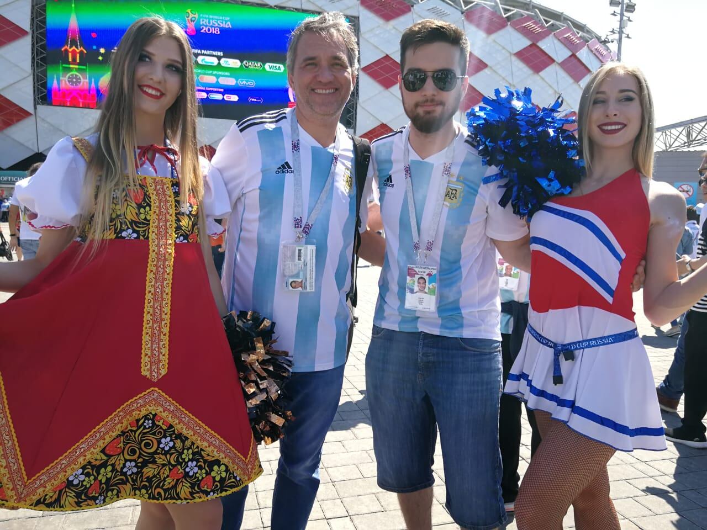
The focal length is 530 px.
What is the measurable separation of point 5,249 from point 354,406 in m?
10.5

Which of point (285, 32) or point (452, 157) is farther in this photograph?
point (285, 32)

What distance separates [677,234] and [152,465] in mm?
2112

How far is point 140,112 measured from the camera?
2.06 metres

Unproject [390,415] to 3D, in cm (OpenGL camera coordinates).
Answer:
(17, -69, -246)

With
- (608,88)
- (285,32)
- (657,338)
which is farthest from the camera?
(285,32)

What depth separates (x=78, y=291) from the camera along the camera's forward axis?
1786 millimetres

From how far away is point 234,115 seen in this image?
65.7 ft

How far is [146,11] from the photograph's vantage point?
2615mm

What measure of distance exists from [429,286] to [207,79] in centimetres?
1909

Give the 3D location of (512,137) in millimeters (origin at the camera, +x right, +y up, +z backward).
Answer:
(693, 554, -2320)

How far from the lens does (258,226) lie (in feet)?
7.72

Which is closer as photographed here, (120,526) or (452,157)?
(452,157)

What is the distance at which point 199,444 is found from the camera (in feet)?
5.97

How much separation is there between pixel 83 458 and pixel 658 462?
3.87 m

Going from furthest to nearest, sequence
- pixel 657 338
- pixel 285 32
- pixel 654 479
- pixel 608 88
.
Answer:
1. pixel 285 32
2. pixel 657 338
3. pixel 654 479
4. pixel 608 88

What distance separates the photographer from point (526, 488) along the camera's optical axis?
2.05 metres

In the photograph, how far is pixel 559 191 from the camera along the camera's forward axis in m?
2.23

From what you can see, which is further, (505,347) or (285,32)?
(285,32)

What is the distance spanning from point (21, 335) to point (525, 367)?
6.35 ft

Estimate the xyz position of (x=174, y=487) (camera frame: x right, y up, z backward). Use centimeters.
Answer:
(-59, -74, -177)

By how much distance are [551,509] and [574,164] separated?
1.39m

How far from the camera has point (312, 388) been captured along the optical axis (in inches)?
94.2
